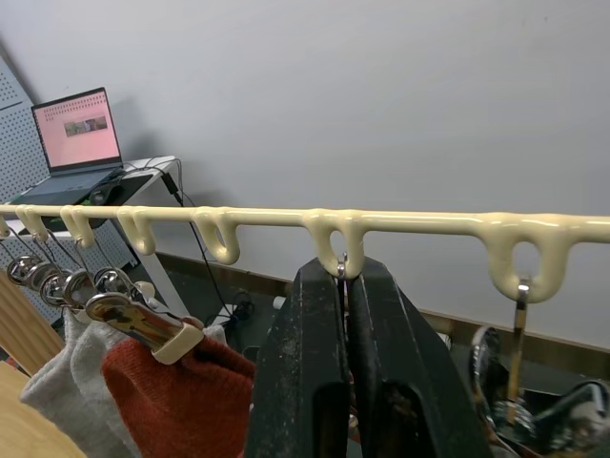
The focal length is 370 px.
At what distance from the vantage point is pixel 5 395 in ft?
1.37

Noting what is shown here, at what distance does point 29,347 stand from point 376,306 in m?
0.52

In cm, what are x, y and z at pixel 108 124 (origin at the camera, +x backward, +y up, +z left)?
(-107.4, 30.2, 57.7)

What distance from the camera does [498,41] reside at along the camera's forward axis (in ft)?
2.06

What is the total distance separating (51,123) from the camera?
43.42 inches

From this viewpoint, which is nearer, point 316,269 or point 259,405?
point 259,405

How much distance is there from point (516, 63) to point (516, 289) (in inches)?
27.81

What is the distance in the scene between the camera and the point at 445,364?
6.3cm

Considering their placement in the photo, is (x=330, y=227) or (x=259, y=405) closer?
(x=259, y=405)

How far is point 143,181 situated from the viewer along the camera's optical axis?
967 mm

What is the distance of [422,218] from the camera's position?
2.99 inches

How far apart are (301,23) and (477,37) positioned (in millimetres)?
344

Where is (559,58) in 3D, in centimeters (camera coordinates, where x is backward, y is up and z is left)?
(-60.2, 27.8, -41.6)

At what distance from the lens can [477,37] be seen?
64.0cm

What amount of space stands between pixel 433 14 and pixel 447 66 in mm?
92

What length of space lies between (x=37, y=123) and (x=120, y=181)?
382 mm

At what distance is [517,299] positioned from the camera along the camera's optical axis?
77 millimetres

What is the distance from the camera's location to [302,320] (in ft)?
0.22

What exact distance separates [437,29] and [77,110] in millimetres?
997

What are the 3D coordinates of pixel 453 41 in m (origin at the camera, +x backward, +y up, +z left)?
(-0.659, 0.334, -0.264)
